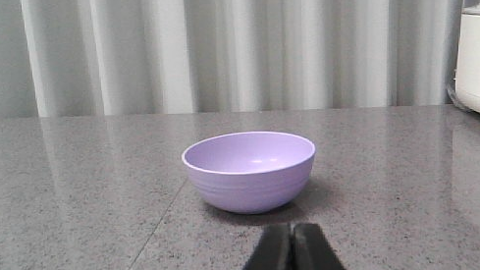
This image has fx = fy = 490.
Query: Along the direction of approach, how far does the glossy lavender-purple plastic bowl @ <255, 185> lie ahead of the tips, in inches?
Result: 11
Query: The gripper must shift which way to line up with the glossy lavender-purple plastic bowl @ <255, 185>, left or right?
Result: left
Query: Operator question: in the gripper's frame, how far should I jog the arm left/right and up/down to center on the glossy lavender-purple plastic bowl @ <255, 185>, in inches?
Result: 1 left / 5 down
